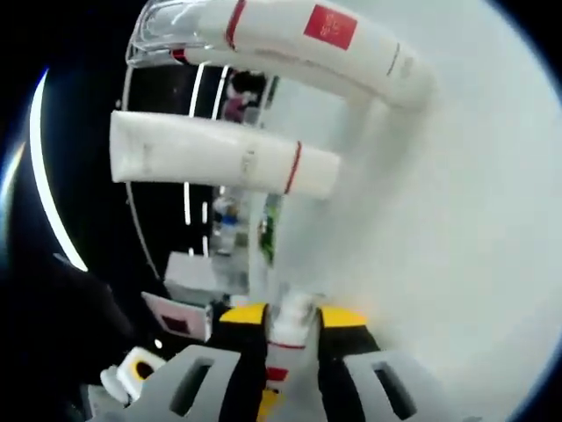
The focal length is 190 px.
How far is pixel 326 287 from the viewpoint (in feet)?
0.415

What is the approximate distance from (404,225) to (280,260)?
0.195 m

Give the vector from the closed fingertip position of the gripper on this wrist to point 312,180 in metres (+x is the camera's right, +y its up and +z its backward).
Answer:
(0.003, 0.084, -0.006)

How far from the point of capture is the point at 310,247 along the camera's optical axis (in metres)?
0.162

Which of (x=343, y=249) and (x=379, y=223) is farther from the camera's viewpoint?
(x=343, y=249)

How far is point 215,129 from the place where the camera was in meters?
0.104

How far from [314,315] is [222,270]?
12.424ft

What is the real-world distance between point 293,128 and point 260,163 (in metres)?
0.182

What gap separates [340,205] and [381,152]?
0.156 feet

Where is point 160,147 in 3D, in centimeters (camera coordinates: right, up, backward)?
(-9.1, 5.1, -9.8)

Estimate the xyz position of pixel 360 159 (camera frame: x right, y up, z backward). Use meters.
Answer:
(0.042, 0.037, -0.105)

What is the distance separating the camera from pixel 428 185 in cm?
5.8

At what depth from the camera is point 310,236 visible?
0.166m

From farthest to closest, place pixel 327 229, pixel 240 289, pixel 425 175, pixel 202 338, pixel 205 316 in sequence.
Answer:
pixel 240 289 > pixel 202 338 > pixel 205 316 > pixel 327 229 > pixel 425 175

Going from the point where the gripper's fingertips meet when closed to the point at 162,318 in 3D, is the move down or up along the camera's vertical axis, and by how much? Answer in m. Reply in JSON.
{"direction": "down", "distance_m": 0.346}

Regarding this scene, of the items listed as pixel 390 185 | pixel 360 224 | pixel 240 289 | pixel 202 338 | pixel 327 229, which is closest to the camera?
pixel 390 185

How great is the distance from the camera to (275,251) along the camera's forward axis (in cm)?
28.2

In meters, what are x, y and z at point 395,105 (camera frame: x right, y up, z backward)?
(0.054, 0.060, -0.074)

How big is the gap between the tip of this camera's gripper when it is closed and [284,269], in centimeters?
10.4

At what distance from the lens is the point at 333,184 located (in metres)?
0.135

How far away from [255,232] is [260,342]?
49.0 cm

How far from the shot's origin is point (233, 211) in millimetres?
2791

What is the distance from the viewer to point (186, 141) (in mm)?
101

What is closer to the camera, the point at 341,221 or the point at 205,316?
the point at 341,221

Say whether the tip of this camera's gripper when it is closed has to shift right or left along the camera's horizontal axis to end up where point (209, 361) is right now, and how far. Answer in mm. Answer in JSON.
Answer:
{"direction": "left", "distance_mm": 42}

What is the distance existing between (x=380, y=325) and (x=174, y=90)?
4.045 metres

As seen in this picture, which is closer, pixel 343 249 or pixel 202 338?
pixel 343 249
